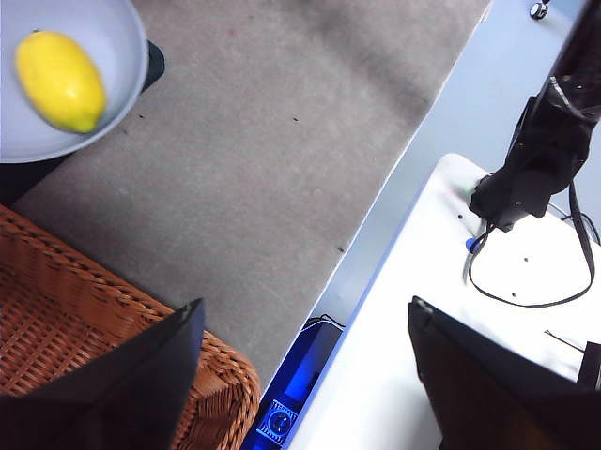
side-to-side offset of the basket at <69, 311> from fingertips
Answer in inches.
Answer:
Left: 7.7 inches.
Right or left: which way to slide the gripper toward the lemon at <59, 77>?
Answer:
Left.
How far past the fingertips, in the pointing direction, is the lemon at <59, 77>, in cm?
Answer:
28.2 centimeters.
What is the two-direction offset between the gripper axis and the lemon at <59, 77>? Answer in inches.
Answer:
Left: 8.5 inches, then up: 2.5 inches.
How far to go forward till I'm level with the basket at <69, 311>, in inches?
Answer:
7.4 inches.
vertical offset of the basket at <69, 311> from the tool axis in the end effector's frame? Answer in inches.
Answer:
Down: 4.6 inches.
